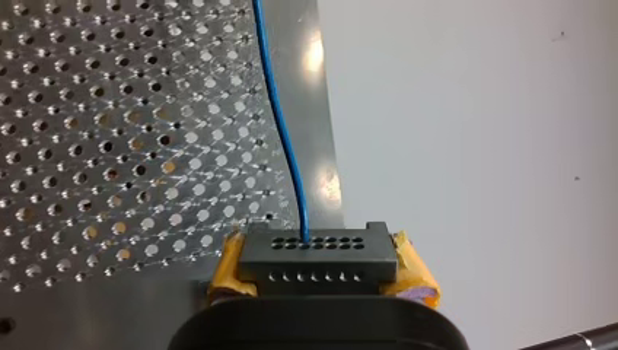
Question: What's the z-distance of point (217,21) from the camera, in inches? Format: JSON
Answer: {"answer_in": 13.2}

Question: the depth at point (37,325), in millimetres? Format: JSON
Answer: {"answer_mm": 312}

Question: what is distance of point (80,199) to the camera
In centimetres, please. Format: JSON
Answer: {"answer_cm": 31.6}

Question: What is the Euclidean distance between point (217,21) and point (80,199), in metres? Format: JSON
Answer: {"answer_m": 0.166}

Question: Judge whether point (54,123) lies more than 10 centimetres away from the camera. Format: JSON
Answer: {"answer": true}

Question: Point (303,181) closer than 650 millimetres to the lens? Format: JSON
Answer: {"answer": true}

